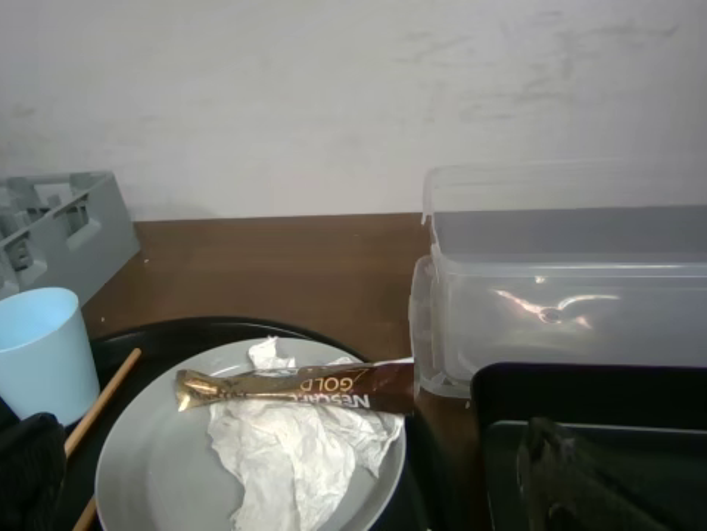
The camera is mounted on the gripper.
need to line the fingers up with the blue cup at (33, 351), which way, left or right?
From what I can see, left.
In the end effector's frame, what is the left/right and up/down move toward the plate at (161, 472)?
8.2cm left and 17.3cm down.
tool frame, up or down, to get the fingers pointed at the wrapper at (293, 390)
To aim directly at the wrapper at (293, 390), the end effector must shift, in its own frame, down.
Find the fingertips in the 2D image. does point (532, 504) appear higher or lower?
Point (532, 504) is lower in the 2D image.
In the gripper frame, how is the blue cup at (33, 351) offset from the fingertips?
The gripper should go 16.3cm left, 10.4cm down and 17.8cm forward.
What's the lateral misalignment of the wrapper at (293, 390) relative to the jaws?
0.2cm right, approximately.
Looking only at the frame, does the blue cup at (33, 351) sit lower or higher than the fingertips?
The blue cup at (33, 351) is higher in the frame.
